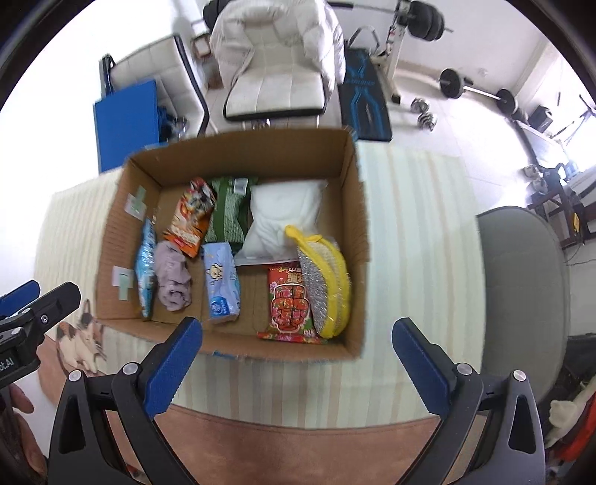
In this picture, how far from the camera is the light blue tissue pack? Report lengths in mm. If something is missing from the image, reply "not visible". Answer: 284 mm
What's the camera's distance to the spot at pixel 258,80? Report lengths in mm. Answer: 828 mm
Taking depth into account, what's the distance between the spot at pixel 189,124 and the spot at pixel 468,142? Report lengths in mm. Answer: 1760 mm
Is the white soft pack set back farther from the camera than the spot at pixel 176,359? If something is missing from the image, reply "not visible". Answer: yes
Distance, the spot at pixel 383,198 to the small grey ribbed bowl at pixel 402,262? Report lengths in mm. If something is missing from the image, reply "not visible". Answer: not visible
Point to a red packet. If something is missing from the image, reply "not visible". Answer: 288,298
